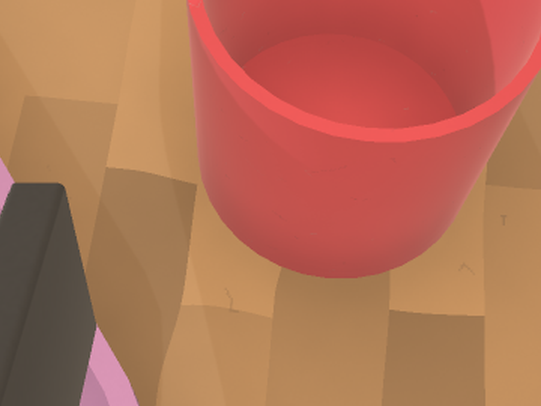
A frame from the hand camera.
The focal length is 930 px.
> Estimate the camera's range to point (27, 35).
[A] 11.2 inches
[B] 17.6 inches
[A] 11.2 inches
> How far is point (329, 74) located from the mug located at (359, 36)?
0.6 inches
> How far apart are point (299, 360) and point (27, 35) in real space, point to point?
[A] 0.6 inches
[B] 1.3 inches
[C] 5.0 inches
[D] 2.5 inches
[C] 5.0 inches
> distance from camera to point (329, 74)?
[A] 10.9 inches
[B] 18.8 inches
[A] 10.9 inches
